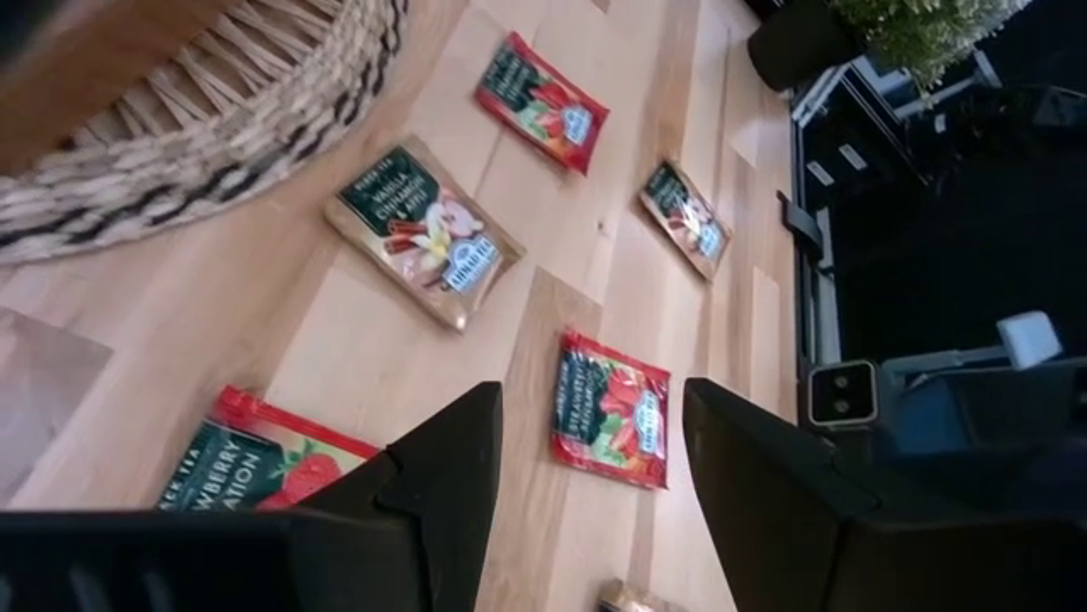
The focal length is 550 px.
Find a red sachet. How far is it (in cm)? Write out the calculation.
Pixel: (613, 408)
Opposite edges: (607, 477), (616, 350)
Size in pixels = √((616 - 607)² + (477 - 350)²) = 127 px
True size ≈ 6.6 cm
Distance = focal length × true size / size in pixels = 550 × 6.6 / 127 = 28.6 cm
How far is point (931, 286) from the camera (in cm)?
216.6
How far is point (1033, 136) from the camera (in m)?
0.616
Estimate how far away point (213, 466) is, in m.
0.169
